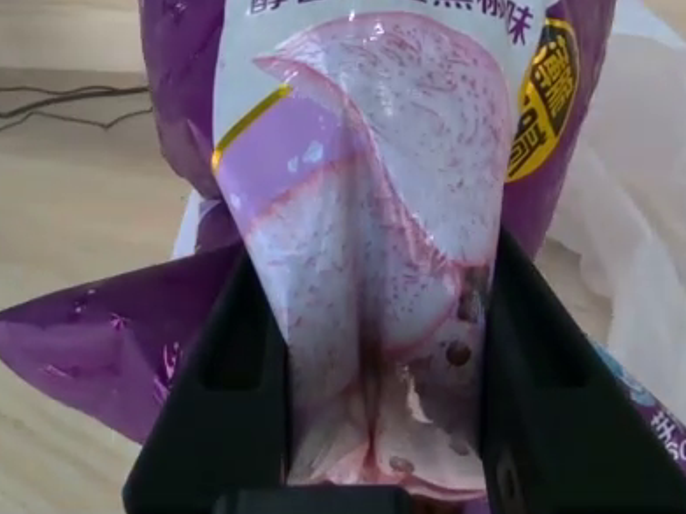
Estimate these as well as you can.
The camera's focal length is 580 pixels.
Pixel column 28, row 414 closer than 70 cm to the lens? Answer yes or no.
yes
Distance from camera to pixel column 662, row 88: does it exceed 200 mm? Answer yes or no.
yes
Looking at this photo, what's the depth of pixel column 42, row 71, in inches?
30.1
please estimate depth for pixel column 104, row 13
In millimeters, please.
651
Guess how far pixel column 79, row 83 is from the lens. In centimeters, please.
70.6
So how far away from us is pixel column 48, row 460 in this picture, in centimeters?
32.1
